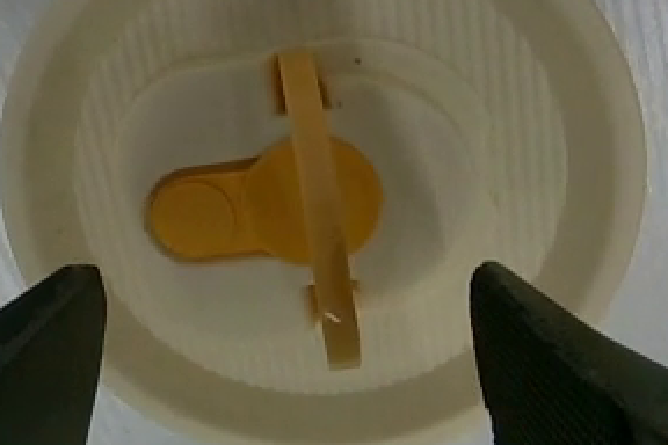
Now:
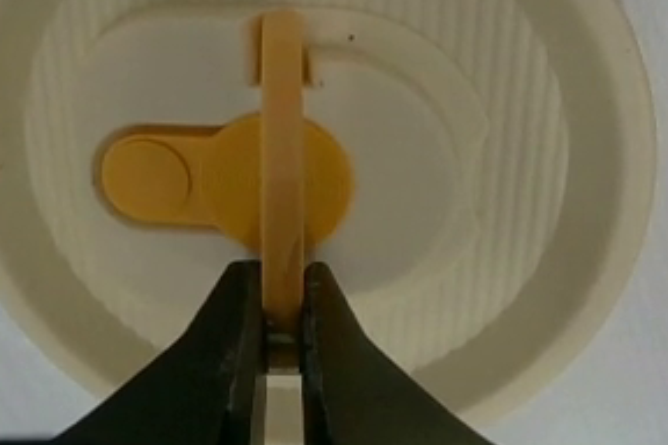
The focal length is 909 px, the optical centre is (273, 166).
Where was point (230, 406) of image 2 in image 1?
on the gripper
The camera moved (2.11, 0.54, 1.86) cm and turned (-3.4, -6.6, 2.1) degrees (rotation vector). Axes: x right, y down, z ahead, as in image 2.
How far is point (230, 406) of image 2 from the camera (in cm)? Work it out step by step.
Same point in image 1: it moves with the camera, so can't triangulate
Estimated depth ≈ 8.7 cm
